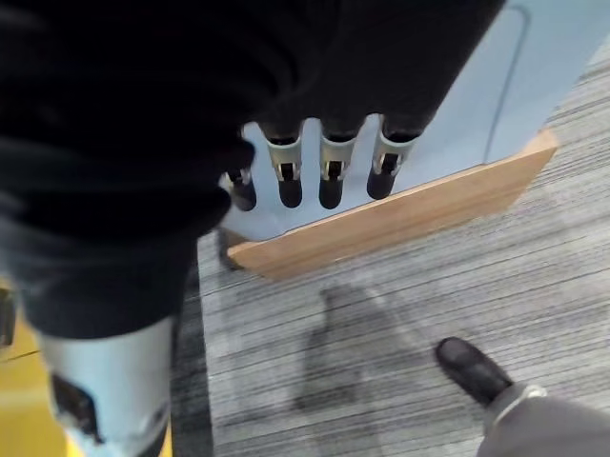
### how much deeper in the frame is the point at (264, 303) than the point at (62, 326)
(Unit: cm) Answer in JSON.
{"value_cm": 54}

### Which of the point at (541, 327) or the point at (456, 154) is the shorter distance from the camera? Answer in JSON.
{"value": "point at (456, 154)"}

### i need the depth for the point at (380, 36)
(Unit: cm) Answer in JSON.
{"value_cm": 6}

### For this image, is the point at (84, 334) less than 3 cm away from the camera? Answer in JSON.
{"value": false}

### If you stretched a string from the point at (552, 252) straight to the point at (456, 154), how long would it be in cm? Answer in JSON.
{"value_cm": 33}

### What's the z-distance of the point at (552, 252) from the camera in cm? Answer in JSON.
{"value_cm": 53}

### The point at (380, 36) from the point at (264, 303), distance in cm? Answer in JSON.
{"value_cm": 58}

